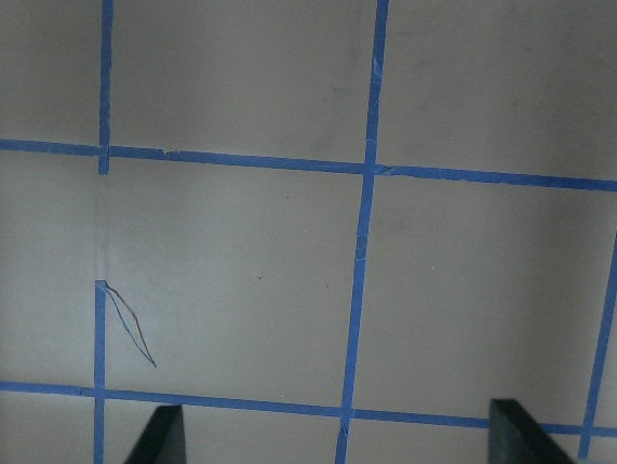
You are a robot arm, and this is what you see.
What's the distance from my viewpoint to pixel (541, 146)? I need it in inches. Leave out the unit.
18.1
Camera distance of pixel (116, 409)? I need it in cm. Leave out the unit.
50.2
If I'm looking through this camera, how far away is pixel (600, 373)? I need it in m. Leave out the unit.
0.495
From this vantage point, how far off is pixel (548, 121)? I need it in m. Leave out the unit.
0.457
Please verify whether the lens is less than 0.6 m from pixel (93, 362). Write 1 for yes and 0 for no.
1
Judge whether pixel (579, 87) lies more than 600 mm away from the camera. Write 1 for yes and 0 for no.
0
